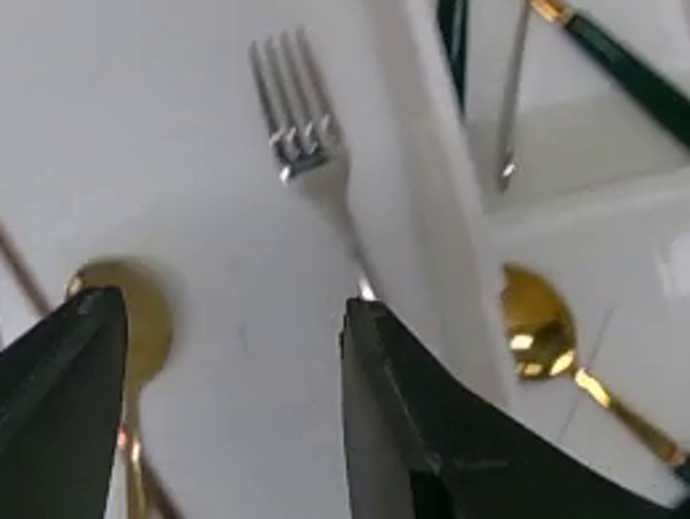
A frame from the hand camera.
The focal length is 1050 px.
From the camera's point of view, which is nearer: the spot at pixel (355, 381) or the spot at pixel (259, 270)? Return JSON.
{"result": "spot at pixel (355, 381)"}
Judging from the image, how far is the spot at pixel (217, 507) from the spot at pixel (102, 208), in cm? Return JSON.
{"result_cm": 11.6}
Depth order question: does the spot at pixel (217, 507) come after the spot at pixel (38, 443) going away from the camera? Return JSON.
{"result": true}
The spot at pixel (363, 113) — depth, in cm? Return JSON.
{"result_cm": 39.7}
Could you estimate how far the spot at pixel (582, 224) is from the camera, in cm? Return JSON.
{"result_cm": 40.1}
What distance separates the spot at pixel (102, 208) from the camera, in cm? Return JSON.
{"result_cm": 38.0}
